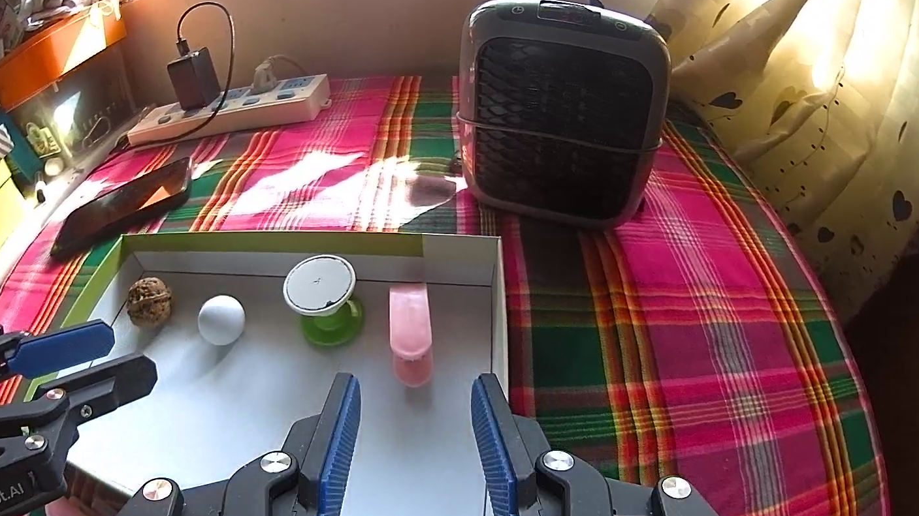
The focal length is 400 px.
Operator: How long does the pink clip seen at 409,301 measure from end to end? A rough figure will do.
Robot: 5 cm.
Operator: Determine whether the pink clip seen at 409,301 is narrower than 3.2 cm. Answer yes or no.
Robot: Yes.
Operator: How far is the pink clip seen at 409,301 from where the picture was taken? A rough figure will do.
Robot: 18 cm.
